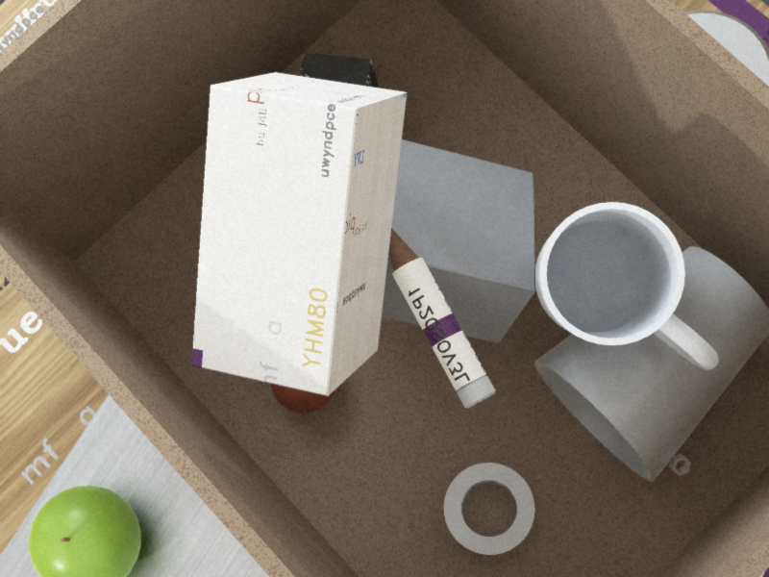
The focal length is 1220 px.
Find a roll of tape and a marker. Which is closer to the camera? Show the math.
Roll of tape: at (504, 480), depth ≈ 69.9 cm
Marker: at (439, 324), depth ≈ 59.1 cm
Comparison: 59.1 < 69.9
Answer: marker
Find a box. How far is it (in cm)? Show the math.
Position in the image: (295, 228)
Edges: (275, 384), (310, 78)
Span in the image = sqrt((310 - 275)^2 + (384 - 78)^2) = 308 px
Real span ≈ 14.3 cm
Depth = focal length * real span / span in the image = 1220 * 14.3 / 308 = 56.6 cm
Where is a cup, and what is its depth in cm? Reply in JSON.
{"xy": [657, 373], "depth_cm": 63.7}
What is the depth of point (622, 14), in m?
0.57
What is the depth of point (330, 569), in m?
0.62
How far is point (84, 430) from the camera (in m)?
0.75
